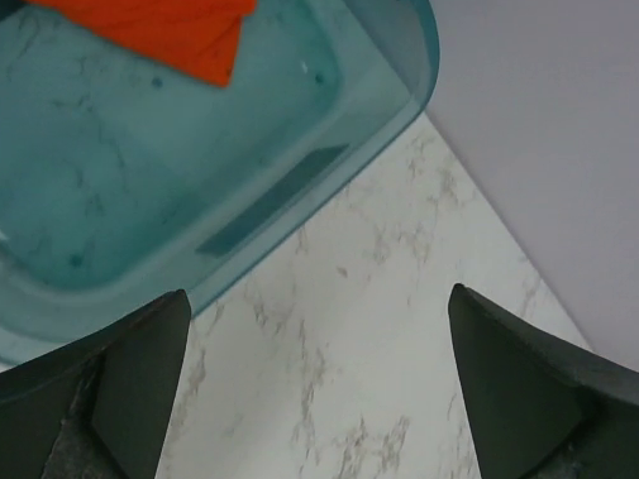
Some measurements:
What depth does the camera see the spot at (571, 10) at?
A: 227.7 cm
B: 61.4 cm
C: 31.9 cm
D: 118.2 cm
C
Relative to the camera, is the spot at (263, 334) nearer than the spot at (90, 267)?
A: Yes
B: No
B
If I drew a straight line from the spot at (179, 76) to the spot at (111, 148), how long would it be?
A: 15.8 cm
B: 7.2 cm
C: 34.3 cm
B
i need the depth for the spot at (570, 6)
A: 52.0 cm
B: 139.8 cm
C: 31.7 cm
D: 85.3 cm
C
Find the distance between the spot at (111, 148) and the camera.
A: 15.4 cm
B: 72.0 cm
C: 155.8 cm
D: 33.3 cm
D
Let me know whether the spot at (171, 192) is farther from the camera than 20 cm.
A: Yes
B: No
A
